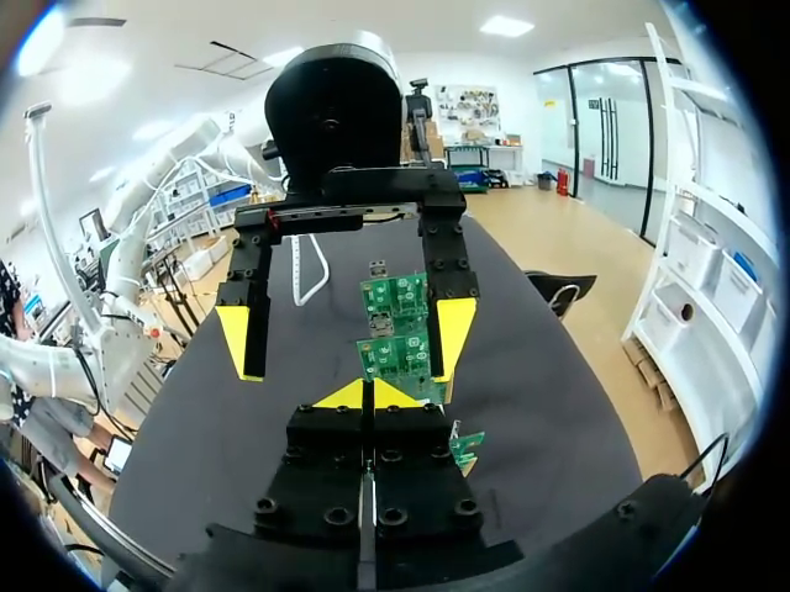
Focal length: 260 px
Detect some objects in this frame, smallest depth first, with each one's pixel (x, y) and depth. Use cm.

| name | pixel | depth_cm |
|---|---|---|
| green circuit board | [403, 361] | 18.6 |
| green circuit board | [394, 306] | 25.1 |
| black chair | [561, 292] | 73.3 |
| white storage bin | [199, 263] | 261.4 |
| glass door | [553, 105] | 265.6 |
| white storage bin | [217, 250] | 295.6 |
| red fire extinguisher | [563, 176] | 301.0 |

